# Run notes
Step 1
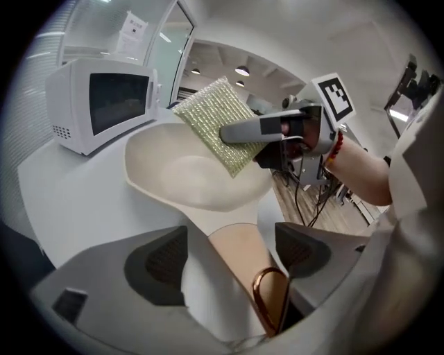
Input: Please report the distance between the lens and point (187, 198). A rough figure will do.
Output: 0.21 m
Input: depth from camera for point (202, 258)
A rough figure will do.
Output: 0.14 m
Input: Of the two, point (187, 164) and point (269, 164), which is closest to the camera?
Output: Point (269, 164)
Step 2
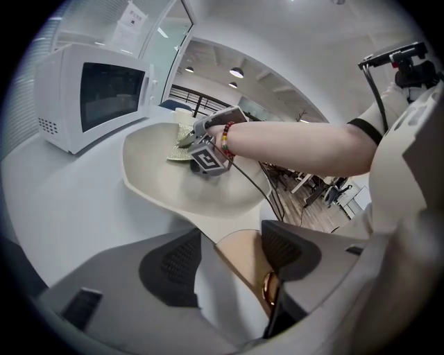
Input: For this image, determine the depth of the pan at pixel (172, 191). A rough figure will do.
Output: 0.21 m
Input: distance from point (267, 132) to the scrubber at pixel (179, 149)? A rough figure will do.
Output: 0.24 m
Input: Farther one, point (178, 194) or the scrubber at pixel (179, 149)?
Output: The scrubber at pixel (179, 149)
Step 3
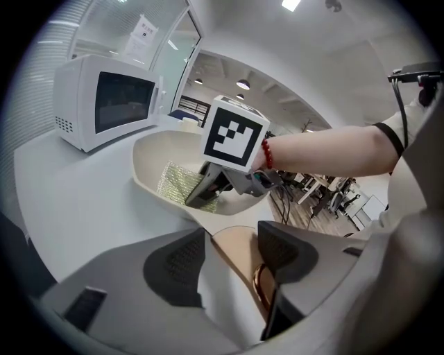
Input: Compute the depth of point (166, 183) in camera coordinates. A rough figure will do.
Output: 0.18 m
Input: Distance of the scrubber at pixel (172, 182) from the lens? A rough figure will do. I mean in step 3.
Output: 0.18 m
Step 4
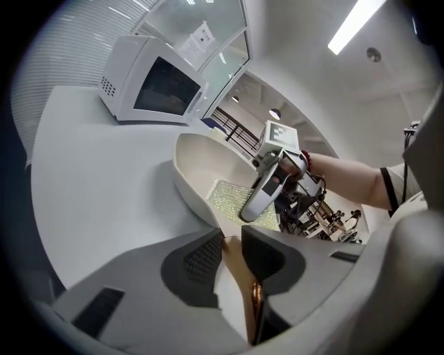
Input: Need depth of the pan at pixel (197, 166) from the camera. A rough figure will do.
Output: 0.32 m
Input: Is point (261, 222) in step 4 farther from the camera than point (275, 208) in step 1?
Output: No
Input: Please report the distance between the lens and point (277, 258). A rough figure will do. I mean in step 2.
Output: 0.08 m
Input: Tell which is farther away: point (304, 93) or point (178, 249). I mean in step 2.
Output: Point (304, 93)
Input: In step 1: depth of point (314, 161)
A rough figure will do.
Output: 0.12 m
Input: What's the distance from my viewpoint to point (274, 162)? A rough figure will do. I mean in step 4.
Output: 0.17 m
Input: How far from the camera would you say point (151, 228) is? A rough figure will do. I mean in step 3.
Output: 0.14 m
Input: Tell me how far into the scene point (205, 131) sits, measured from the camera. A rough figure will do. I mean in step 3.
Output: 0.10 m
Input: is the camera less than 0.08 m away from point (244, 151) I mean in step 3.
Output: No
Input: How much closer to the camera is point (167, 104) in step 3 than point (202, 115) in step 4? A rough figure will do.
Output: 0.50 m
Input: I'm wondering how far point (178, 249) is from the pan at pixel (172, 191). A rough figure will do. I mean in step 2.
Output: 0.18 m
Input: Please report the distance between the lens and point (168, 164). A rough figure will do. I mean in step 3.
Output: 0.18 m
